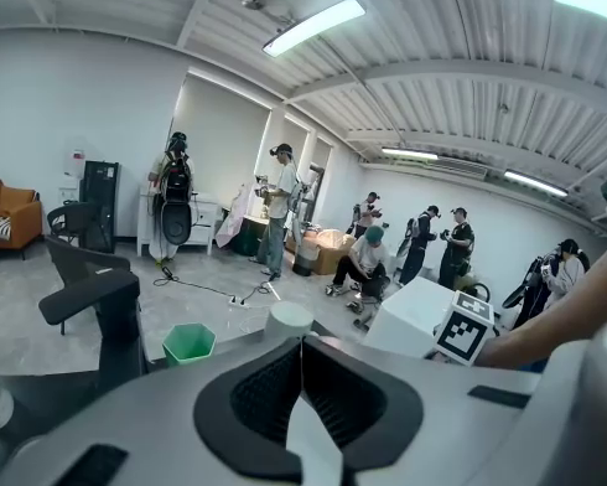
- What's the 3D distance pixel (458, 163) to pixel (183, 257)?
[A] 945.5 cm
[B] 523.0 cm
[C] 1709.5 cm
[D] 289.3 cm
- B
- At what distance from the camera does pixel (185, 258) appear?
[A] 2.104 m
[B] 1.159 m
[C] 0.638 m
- A
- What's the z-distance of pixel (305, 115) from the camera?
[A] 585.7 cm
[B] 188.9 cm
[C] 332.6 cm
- C
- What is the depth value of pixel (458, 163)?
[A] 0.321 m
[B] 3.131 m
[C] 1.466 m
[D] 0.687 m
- B
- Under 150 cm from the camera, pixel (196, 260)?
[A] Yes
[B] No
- B
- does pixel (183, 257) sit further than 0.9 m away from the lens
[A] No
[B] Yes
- B
